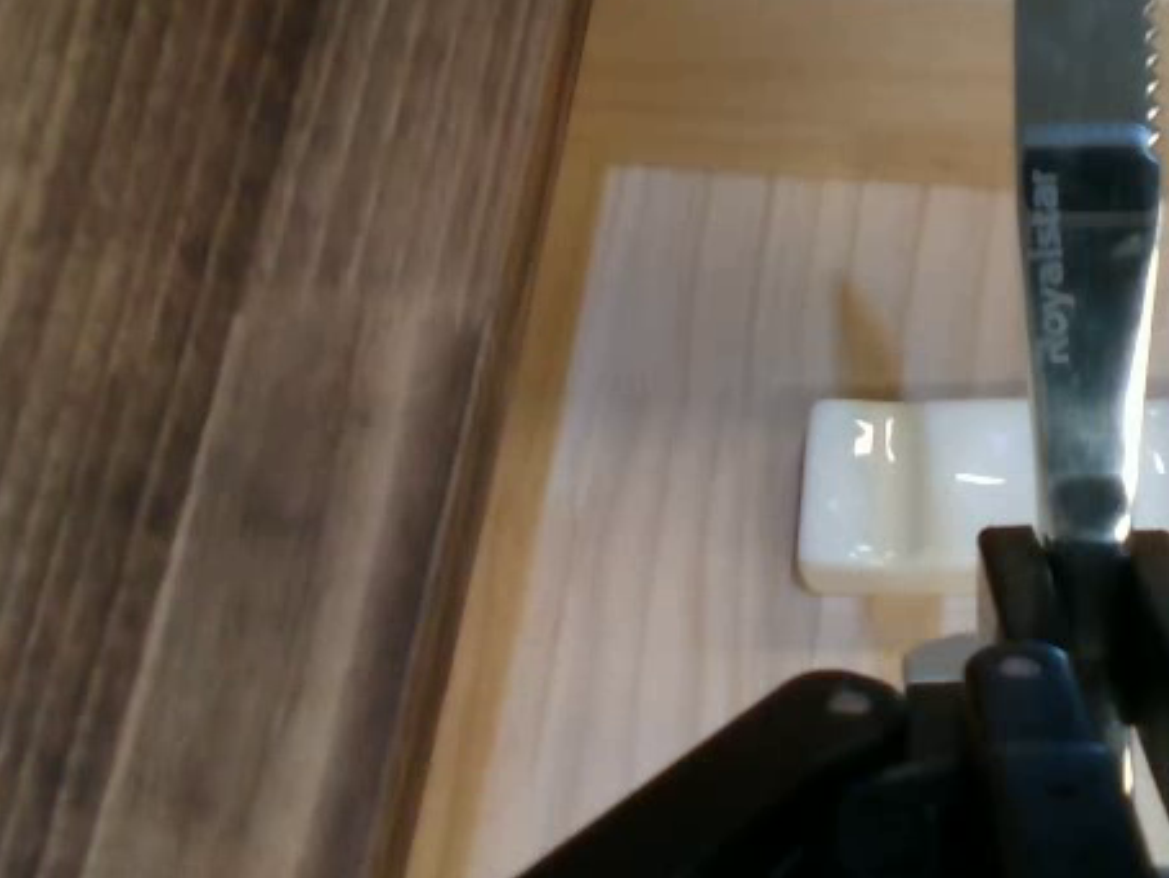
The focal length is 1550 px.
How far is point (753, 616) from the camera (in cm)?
36.8
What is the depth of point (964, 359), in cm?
38.3
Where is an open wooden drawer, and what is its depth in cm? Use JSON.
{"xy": [750, 68], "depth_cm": 35.5}
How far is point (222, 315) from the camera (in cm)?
29.1
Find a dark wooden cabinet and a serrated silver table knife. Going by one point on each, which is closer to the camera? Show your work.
Dark wooden cabinet: pixel (209, 325), depth ≈ 29.0 cm
Serrated silver table knife: pixel (1085, 222), depth ≈ 16.8 cm
Comparison: 16.8 < 29.0
Closer to the camera: serrated silver table knife
